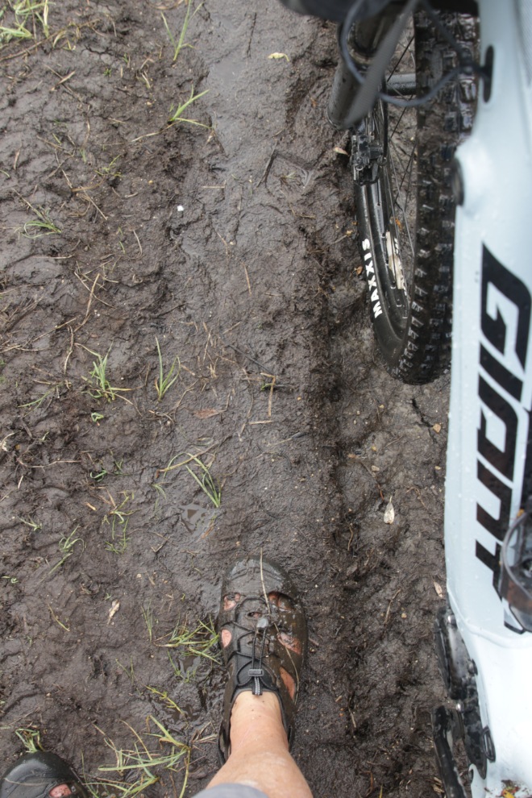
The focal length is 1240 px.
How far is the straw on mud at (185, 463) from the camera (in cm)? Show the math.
Edge pixels: (156, 475), (216, 443)
Real span ≈ 8.9 cm
Span in the image = sqrt((216 - 156)^2 + (475 - 443)^2) = 68 px
Distance from the camera = focal length * real span / span in the image = 1240 * 8.9 / 68 = 162.3 cm
